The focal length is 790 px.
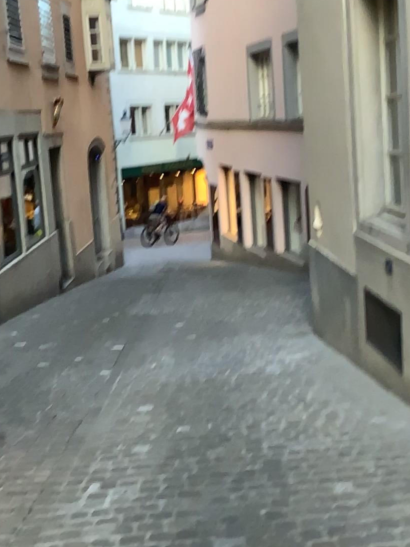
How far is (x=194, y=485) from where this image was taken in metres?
3.83

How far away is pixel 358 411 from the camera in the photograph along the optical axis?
474 centimetres

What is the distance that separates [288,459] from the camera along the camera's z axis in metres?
4.06

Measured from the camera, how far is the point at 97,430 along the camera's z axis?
16.1 feet

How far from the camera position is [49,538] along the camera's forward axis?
3377mm
